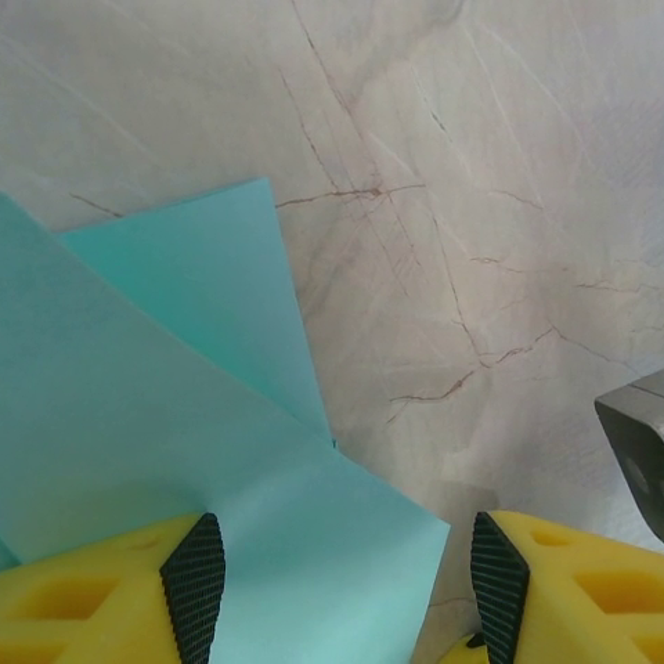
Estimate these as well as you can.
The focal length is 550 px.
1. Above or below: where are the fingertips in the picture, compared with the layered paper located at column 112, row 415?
Below.
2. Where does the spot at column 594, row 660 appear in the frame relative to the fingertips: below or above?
Below.
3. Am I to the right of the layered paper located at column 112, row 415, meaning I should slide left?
Yes.
